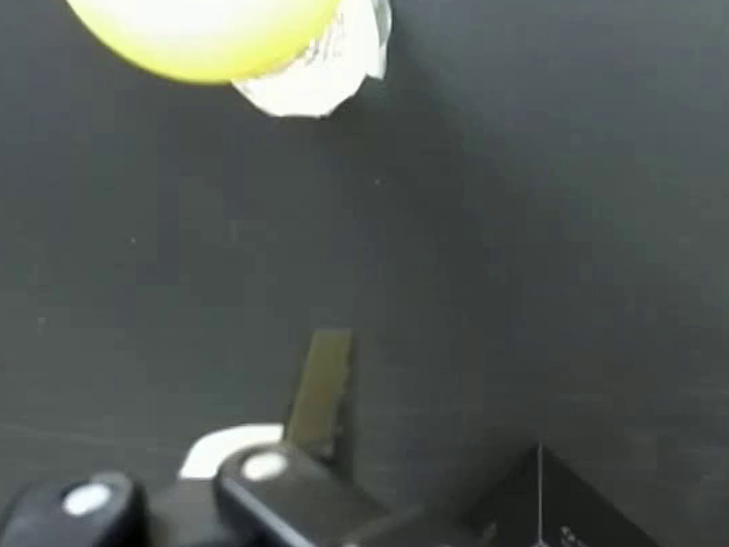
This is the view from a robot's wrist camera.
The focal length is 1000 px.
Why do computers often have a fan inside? A fan moves warm air away so the parts don't overheat.
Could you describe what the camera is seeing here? The camera looks down on a dark, mostly bare surface. A bright yellow rounded object and a white item are partly in view at the top, while blurry black gripper parts, a thin brownish strip and a black box-like corner appear toward the bottom.
Looking at this photo, what's the depth of the black box at x=581, y=523? In inches, please. 15.9
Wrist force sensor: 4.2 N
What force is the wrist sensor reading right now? 4.2 N
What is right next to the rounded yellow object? A crumpled-looking white item with some faint printing on it is right next to it.
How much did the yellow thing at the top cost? The photo can't tell me that.
How far is the point at x=262, y=220 from me, looking through this camera? In inches, please. 16.8
